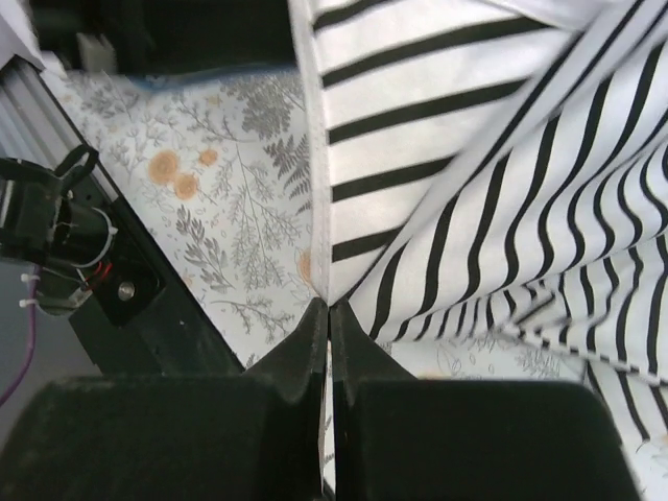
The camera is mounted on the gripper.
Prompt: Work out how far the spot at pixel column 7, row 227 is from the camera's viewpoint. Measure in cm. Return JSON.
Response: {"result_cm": 31.8}

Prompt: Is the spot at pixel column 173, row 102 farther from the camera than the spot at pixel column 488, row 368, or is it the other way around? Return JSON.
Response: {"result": "spot at pixel column 173, row 102"}

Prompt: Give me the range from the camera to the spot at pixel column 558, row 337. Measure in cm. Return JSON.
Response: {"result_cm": 30.0}

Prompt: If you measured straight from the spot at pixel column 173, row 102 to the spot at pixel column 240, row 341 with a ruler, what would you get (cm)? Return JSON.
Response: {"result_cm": 28.3}

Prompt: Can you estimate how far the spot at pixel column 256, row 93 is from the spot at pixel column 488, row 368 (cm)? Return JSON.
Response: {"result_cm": 35.0}

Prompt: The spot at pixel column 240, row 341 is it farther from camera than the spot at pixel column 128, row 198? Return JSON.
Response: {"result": false}

